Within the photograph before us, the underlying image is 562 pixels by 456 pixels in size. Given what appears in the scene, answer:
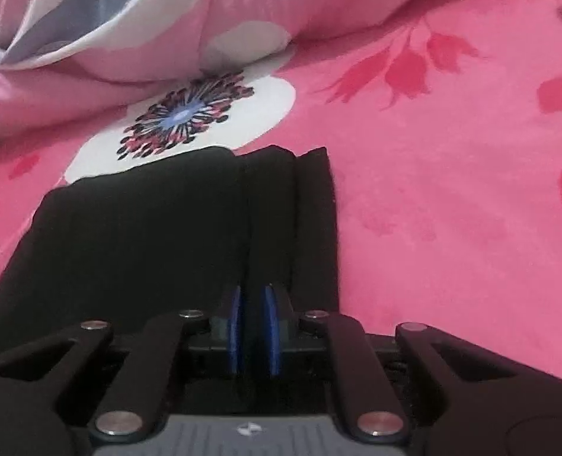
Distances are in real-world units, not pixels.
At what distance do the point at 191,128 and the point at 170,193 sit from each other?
0.438 ft

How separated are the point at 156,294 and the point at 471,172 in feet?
0.585

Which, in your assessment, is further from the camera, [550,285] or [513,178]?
[513,178]

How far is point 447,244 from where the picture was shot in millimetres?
203

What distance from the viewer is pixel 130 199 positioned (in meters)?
0.271

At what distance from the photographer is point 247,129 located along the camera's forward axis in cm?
34.3

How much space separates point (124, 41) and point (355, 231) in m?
0.287

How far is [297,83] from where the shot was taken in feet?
1.209

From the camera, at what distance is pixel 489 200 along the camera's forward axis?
21.3cm

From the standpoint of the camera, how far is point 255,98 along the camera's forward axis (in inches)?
14.74

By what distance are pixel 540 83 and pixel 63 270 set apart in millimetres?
343

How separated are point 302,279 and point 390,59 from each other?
0.236 m

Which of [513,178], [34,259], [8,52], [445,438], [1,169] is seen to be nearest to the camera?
[445,438]

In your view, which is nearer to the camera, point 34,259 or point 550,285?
point 550,285

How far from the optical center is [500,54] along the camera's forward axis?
11.85 inches

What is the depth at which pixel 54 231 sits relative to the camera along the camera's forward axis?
0.274 meters

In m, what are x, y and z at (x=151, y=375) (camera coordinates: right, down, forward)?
(-0.022, 0.026, 0.070)

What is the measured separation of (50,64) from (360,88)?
332 millimetres

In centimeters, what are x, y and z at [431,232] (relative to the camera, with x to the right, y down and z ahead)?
(7.5, 0.3, 21.2)

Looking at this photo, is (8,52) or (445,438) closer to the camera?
(445,438)

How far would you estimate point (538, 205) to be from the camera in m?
0.198

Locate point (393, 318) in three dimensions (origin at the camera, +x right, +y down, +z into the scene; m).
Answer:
(0.049, 0.039, 0.185)

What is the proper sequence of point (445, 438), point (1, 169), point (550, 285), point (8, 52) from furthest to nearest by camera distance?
point (1, 169), point (8, 52), point (550, 285), point (445, 438)
